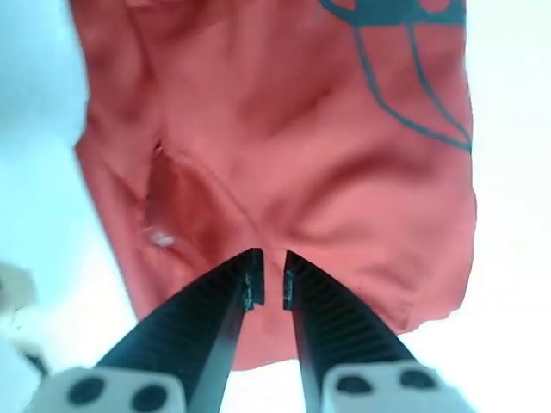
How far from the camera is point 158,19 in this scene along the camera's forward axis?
0.497 ft

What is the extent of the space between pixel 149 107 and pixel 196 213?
52 mm

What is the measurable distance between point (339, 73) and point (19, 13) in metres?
0.126

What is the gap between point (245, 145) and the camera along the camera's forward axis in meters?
0.176

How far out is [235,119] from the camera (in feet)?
0.560

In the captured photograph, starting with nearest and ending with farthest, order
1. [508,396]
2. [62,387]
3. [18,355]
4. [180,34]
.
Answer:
1. [62,387]
2. [180,34]
3. [18,355]
4. [508,396]

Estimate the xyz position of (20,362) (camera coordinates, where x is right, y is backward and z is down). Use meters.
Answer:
(-0.123, -0.192, 0.080)

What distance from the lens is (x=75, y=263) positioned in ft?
0.589

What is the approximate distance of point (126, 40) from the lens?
15.2 cm

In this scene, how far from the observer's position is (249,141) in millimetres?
175

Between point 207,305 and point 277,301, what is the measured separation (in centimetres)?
11.2

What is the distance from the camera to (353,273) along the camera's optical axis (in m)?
0.213

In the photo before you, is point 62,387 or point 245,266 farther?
point 245,266

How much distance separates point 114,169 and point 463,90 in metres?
0.164

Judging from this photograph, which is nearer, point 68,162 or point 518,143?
point 68,162

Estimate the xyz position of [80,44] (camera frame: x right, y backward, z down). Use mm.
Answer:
(-72, -149, -59)

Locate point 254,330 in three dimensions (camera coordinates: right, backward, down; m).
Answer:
(-0.009, -0.213, 0.071)

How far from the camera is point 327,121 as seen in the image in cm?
17.9

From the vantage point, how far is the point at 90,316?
191mm

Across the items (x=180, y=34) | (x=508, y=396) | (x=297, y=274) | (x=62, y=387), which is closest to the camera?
(x=62, y=387)

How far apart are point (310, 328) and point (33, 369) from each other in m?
0.170

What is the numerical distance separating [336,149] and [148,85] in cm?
8.7

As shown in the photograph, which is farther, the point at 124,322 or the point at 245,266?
the point at 124,322
